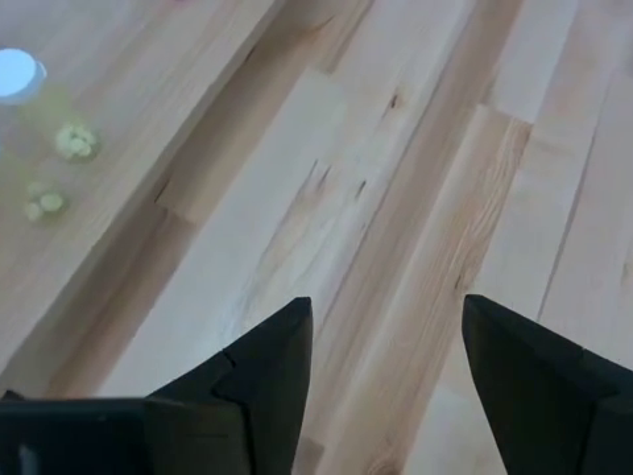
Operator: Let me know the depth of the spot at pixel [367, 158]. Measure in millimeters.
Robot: 302 millimeters
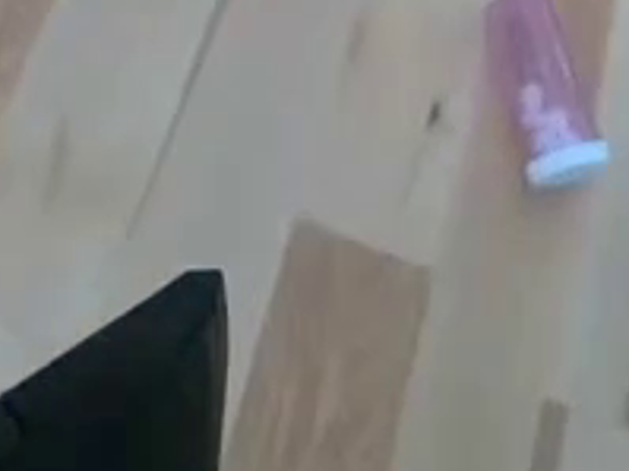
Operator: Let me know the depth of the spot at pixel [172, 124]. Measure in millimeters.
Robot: 297 millimeters
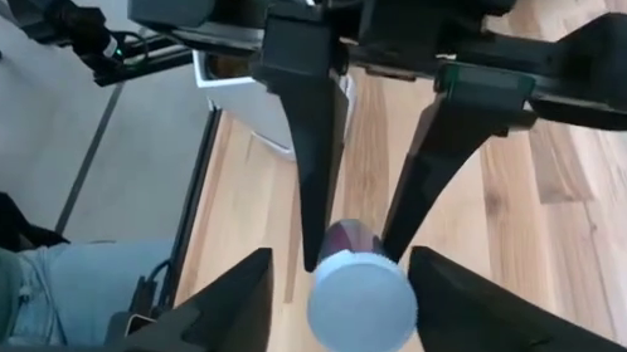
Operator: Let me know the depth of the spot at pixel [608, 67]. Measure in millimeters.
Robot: 114 millimeters
